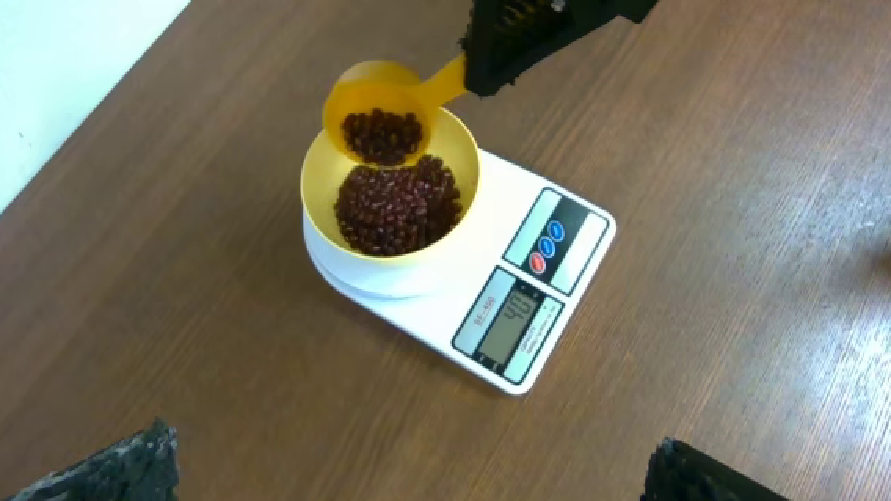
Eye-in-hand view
### From the wrist camera, does the scale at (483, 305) show up left or right of the gripper? Use a full sentence.
The side of the gripper that the scale is on is the right.

### I need the distance between the fingertips and the bowl at (327, 167). In inches, please. Use a full sentence.
The bowl at (327, 167) is located 11.5 inches from the end effector's fingertips.

### how much sideways and how much vertical for the gripper to target the yellow scoop
In inches, please. Use a full sentence.
The horizontal and vertical correction to target the yellow scoop is 0.8 inches left and 1.8 inches up.

### Looking down the gripper's axis, how far ahead of the tips is the display at (498, 346)? In inches, please. Use a full sentence.
The remaining forward travel before the fingers are even with the display at (498, 346) is 9.0 inches.

### The yellow scoop: how far in front of the fingers, along the direction the hand points? In inches, please. Use a full sentence.
To be level with the yellow scoop, the gripper must still advance 9.0 inches.

### Distance from the jaw tips to the scale along the approach axis? In inches, please. Use a full sentence.
The along-axis distance from the fingertips to the scale works out to 9.7 inches.

